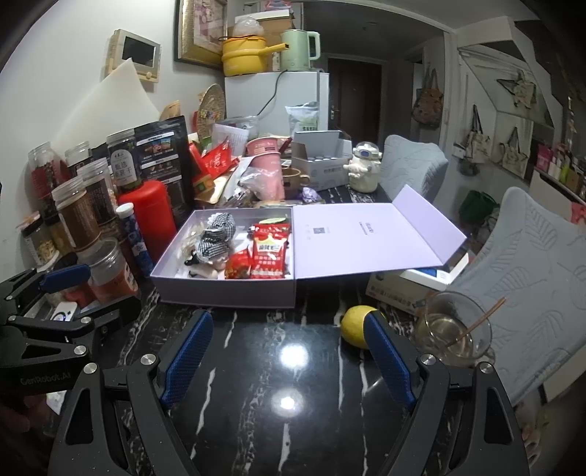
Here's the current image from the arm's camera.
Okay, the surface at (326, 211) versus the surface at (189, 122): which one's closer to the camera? the surface at (326, 211)
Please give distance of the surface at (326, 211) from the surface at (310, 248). 13.1 cm
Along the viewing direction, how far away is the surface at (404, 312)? 31.1 cm
